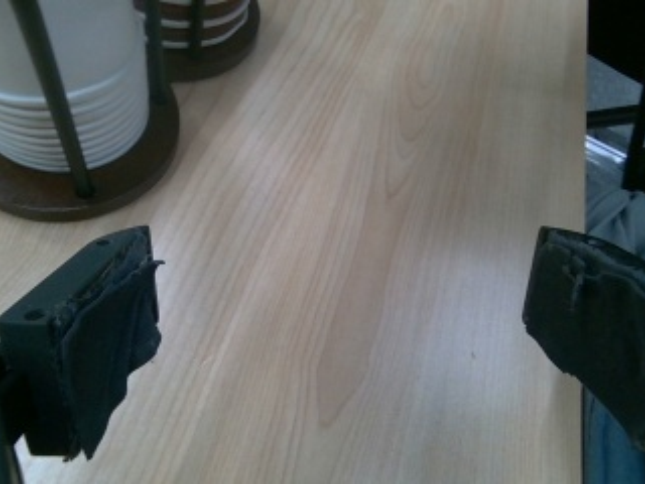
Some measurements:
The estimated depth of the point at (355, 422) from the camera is 0.190 meters.
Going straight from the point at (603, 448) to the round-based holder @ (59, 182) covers 0.277 meters.
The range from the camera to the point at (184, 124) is 0.231 meters.
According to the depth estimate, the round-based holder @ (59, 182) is 0.185 meters from the camera.
